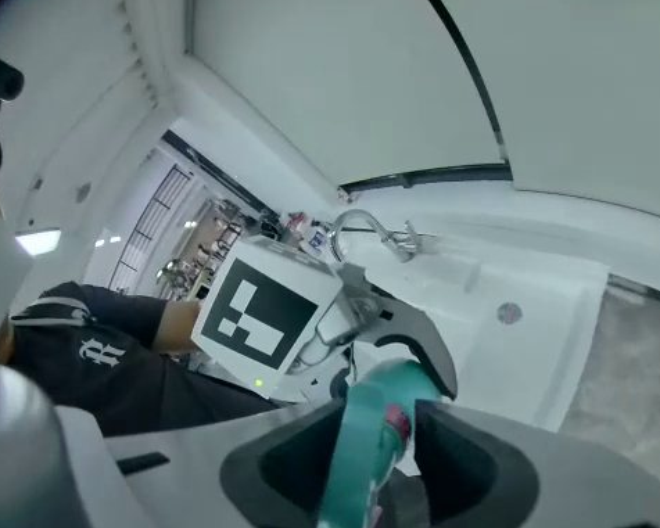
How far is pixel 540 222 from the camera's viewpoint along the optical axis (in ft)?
2.22

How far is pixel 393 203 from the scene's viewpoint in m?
1.60

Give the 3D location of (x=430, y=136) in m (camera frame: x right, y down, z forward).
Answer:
(0.530, -0.748, 1.036)

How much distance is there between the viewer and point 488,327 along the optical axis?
13.61 inches

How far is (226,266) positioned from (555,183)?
127.9 cm

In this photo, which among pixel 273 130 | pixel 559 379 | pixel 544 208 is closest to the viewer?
pixel 559 379

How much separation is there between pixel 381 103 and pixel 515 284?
1.20 m

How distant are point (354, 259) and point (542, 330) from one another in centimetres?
68.0

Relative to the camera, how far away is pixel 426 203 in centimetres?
131.9

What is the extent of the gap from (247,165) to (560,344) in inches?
131.53

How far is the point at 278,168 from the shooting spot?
2298 mm

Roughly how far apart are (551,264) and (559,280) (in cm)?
4.0

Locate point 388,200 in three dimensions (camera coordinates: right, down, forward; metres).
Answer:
(0.466, -0.534, 1.666)

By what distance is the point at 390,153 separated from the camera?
1372mm

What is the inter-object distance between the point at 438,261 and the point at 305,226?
248.1 centimetres

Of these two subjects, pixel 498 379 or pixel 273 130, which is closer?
pixel 498 379

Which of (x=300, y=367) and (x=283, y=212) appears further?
(x=283, y=212)

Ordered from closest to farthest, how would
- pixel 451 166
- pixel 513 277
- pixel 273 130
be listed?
pixel 513 277, pixel 451 166, pixel 273 130

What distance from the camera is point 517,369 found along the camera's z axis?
10.19 inches

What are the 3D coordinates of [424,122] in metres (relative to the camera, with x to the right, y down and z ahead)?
(0.471, -0.790, 0.979)

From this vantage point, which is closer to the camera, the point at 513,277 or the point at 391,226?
the point at 513,277

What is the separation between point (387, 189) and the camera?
176.0 centimetres

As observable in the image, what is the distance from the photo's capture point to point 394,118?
43.00 inches
